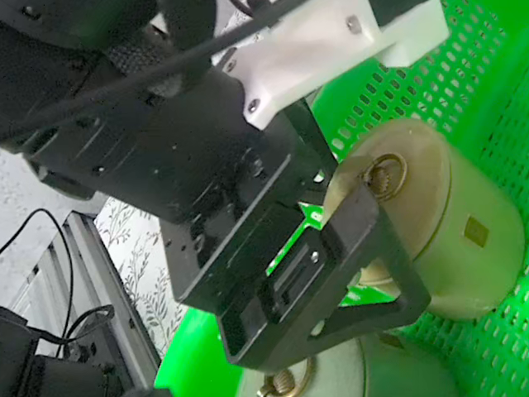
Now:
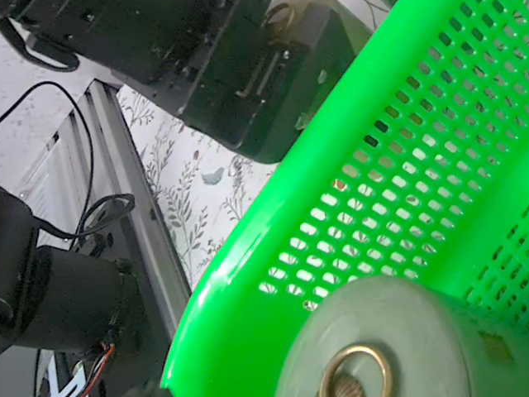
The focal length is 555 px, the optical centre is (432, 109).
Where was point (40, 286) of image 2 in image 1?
[31, 391]
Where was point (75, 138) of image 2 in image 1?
[55, 267]
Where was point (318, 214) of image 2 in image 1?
hidden
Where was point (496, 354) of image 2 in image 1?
[388, 348]
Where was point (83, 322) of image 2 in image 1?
out of view
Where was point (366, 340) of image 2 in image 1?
hidden
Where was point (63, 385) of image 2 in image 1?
out of view
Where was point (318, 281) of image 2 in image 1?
hidden
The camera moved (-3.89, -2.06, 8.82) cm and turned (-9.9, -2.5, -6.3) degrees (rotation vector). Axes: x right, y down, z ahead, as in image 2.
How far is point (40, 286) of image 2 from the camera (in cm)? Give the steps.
In image 1: (31, 391)
Lens distortion: small, but non-square pixels can throw off triangulation
Depth by eye ≈ 36.7 cm
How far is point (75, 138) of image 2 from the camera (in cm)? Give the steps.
In image 1: (55, 267)
Lens distortion: small, but non-square pixels can throw off triangulation
Depth by eye ≈ 60.4 cm
